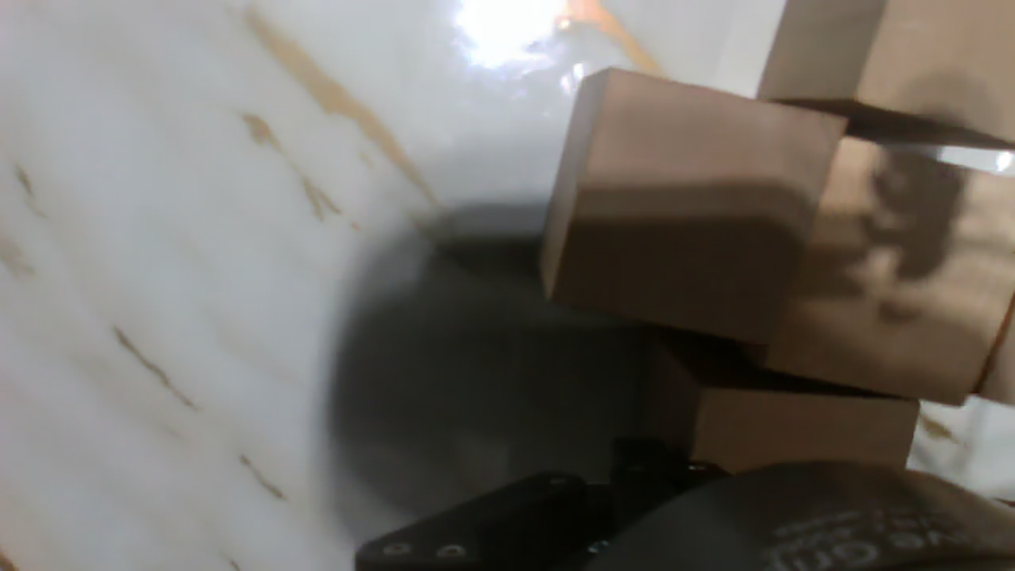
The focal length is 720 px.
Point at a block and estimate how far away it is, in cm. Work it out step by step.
Pixel: (692, 175)
Opposite edges: (663, 324), (713, 91)
Span in the image = sqrt((713 - 663)**2 + (324 - 91)**2) = 238 px
Real span ~ 5.7 cm
Distance from the camera = focal length * real span / span in the image = 720 * 5.7 / 238 = 17.2 cm
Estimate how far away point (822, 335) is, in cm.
18.4
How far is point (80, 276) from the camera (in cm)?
23.4
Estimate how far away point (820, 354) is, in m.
0.185
